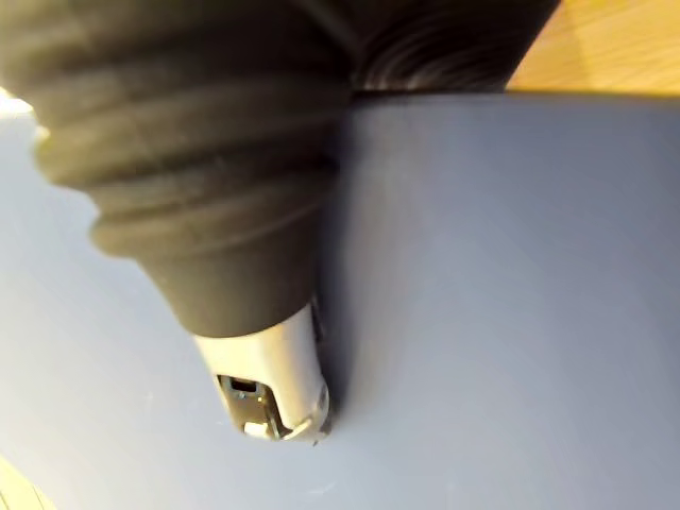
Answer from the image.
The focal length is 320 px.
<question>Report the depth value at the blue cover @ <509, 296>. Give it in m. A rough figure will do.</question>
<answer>Its depth is about 0.10 m.</answer>
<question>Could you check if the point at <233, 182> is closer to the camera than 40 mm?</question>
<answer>no</answer>
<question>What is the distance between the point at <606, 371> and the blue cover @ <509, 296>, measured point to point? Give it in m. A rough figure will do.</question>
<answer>0.04 m</answer>
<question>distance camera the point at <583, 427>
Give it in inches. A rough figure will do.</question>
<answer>I'd say 4 in.</answer>
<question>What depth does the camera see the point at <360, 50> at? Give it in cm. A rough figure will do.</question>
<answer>Depth: 7 cm.</answer>
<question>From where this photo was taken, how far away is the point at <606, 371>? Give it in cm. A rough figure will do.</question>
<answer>It's about 10 cm away.</answer>
